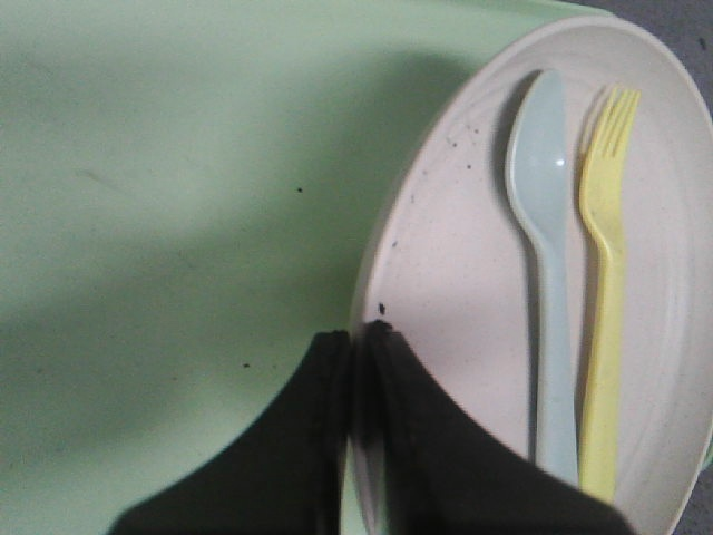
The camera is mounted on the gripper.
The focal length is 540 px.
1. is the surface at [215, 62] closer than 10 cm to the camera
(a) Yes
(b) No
b
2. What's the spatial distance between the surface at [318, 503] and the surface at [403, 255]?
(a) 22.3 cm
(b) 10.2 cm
b
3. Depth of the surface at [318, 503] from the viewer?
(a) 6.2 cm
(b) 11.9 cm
a
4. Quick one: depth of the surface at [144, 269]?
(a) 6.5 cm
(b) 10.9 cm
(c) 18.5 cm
c
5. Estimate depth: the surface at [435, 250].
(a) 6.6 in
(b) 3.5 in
a
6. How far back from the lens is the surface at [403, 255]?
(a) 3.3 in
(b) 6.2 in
b
